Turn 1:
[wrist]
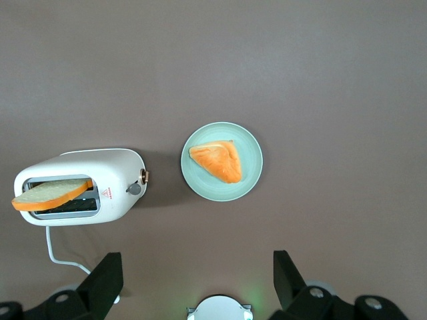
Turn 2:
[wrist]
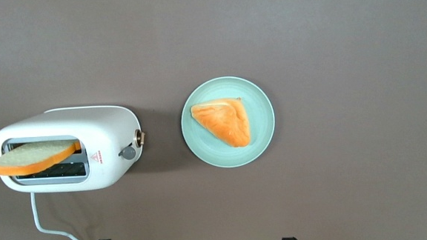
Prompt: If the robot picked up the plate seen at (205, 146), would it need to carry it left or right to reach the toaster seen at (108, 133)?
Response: left

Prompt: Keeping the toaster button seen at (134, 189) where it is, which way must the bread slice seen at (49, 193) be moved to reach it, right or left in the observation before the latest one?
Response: right

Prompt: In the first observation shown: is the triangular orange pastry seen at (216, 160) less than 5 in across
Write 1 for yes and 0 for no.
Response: 1

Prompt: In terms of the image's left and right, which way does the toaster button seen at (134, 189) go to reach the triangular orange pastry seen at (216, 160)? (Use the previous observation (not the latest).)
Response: right

